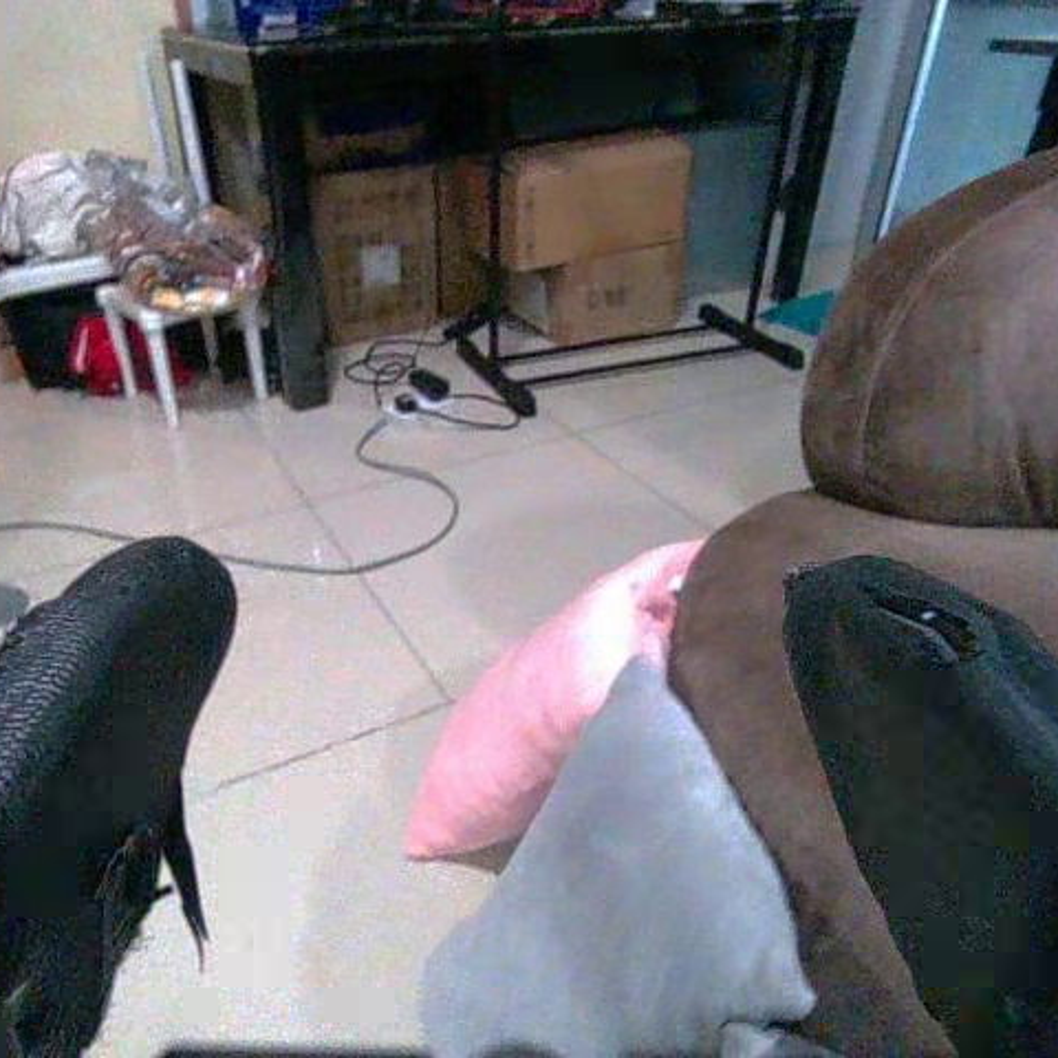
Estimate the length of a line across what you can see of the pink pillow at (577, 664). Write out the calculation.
True size ≈ 44.0 cm
Opposite edges: (414, 856), (680, 544)
Apparent size = √((680 − 414)² + (856 − 544)²) = 410 px
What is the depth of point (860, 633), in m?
0.084
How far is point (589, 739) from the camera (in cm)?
65.1
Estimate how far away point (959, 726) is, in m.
0.071
